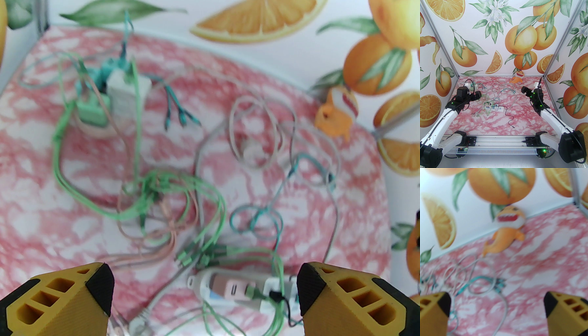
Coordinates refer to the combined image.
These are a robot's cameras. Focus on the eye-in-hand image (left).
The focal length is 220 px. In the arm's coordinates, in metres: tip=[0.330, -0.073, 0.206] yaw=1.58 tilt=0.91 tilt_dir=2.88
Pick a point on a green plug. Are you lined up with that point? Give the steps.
Green plug: pixel (251, 290)
Spot straight below the gripper: (144, 260)
Gap right in the image: about 0.107 m
Gap up in the image: about -0.036 m
Image right, in the arm's axes = (cos(yaw), sin(yaw)) = (cos(1.58), sin(1.58)) = (-0.009, 1.000)
Image up, in the arm's axes = (-sin(yaw), cos(yaw)) = (-1.000, -0.009)
Move = gap right * image right + gap up * image up = 0.107 * (-0.009, 1.000) + (-0.036) * (-1.000, -0.009) = (0.035, 0.107) m
New position = tip + move = (0.330, -0.073) + (0.035, 0.107) = (0.365, 0.034) m
Distance to move = sqrt(0.035^2 + 0.107^2) = 0.113 m
Lined up (within 0.02 m)? 0.113 >= 0.02, so no
